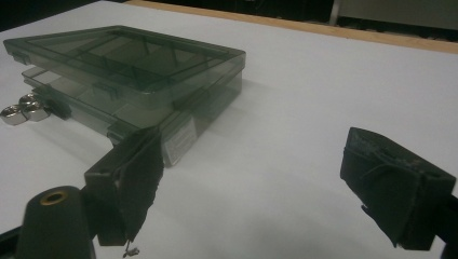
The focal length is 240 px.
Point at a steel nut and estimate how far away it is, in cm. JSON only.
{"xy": [36, 113], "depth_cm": 24.4}
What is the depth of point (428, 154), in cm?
19.0
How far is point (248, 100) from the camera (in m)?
0.26
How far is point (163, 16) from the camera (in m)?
0.48
